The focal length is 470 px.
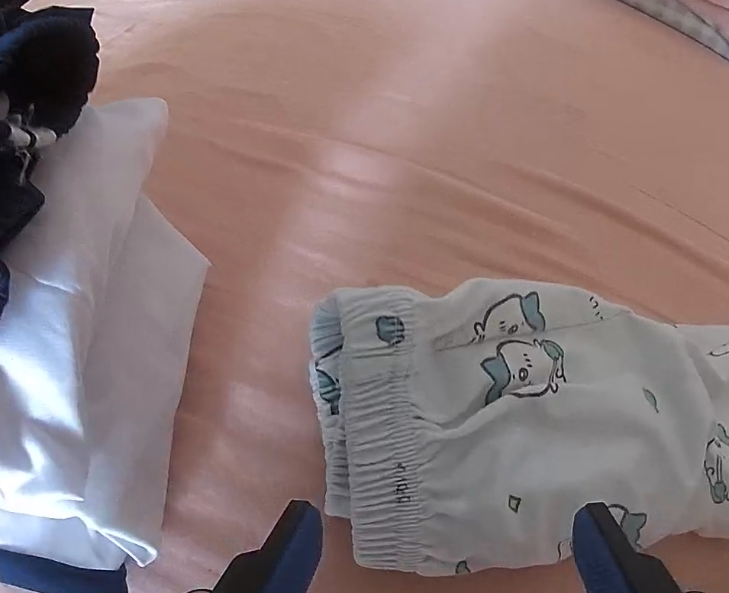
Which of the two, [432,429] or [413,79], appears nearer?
[432,429]

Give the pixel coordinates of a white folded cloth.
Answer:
(63, 397)

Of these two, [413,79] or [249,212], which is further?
[413,79]

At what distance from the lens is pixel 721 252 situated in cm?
22.5

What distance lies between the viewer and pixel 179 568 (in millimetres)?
122

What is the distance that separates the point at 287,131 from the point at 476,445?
19.3 centimetres

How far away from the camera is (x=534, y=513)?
0.110 m

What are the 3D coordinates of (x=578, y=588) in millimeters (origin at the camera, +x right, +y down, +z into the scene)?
(69, 95, 121)

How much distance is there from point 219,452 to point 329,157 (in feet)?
0.498

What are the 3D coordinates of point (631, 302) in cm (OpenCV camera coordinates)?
(12.3, -0.1, 19.3)

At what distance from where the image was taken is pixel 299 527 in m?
0.089

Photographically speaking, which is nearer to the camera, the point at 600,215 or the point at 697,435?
the point at 697,435

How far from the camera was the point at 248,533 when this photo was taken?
0.130 meters

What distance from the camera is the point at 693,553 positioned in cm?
12.5

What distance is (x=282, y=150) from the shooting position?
9.18 inches

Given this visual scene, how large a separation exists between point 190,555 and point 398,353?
0.303ft

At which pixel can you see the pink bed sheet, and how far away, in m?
(452, 130), 0.254 m

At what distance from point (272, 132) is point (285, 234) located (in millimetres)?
77

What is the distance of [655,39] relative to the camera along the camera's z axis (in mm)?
449
